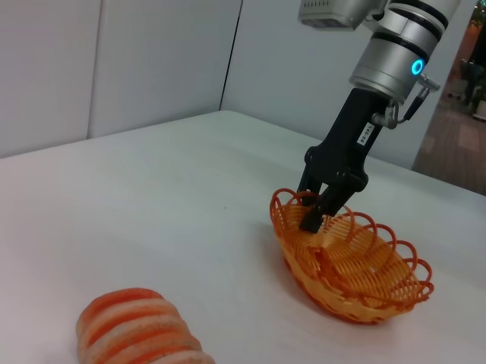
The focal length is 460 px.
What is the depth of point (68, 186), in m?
0.456
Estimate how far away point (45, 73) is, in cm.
48.4
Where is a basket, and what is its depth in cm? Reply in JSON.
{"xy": [338, 294], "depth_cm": 34.4}
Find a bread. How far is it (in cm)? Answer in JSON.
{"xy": [137, 330], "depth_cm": 24.1}
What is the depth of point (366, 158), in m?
0.808
